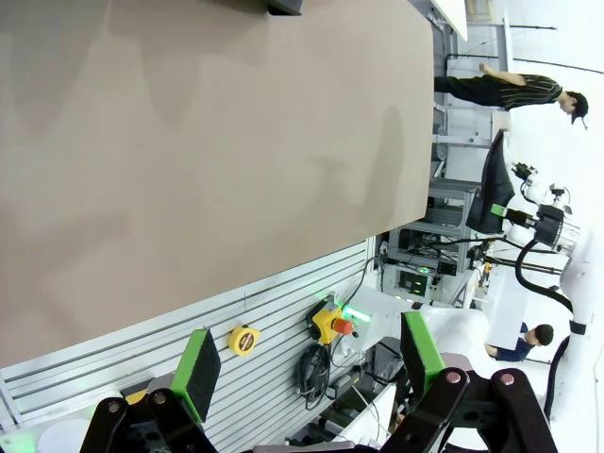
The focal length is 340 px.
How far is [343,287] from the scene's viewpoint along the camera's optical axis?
0.940 metres

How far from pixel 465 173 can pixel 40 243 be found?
3749 mm

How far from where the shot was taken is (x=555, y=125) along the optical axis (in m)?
2.668

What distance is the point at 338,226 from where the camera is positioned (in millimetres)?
623

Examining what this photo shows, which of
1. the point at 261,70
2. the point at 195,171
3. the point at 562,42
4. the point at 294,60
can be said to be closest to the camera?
the point at 195,171

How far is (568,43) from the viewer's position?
2427 mm

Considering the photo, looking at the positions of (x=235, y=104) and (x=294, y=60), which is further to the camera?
(x=294, y=60)

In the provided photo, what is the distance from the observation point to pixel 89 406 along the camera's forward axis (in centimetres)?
42.0

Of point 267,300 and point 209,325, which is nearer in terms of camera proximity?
point 209,325

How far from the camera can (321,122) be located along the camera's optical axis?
1.740ft

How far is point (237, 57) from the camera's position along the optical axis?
37.9 cm

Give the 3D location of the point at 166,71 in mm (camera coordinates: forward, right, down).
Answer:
(313, -143, -169)

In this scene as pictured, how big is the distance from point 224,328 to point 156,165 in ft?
1.296

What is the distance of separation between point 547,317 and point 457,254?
1.277 m

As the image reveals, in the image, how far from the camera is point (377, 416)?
1097mm

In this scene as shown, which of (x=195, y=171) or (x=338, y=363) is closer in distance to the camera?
(x=195, y=171)

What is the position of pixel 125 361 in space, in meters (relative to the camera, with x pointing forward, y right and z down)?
(0.474, -0.284, 0.207)

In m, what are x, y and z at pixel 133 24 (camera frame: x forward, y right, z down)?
(0.268, -0.169, -0.208)

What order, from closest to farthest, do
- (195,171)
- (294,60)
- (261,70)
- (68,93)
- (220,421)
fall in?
(68,93) < (195,171) < (261,70) < (294,60) < (220,421)

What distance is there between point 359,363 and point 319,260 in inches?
20.17

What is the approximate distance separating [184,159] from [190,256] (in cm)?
11.2

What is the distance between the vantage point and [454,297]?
2633 millimetres

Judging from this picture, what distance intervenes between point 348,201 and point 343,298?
40.1cm
